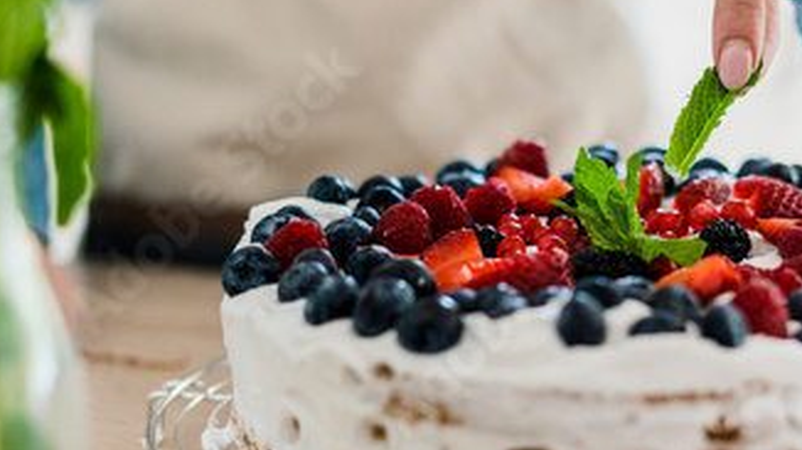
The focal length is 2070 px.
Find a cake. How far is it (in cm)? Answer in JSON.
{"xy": [616, 340], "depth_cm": 59.5}
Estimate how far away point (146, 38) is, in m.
0.93
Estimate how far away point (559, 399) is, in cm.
58.4
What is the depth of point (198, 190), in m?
0.94
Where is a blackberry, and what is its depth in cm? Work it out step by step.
Position in the image: (608, 264)
Endpoints: (574, 261), (648, 266)
Size in pixels = sqrt((648 - 574)^2 + (266 - 261)^2) = 74 px
Real size ≈ 2.3 cm
Depth = focal length * real size / size in pixels = 2070 * 2.3 / 74 = 64.3 cm
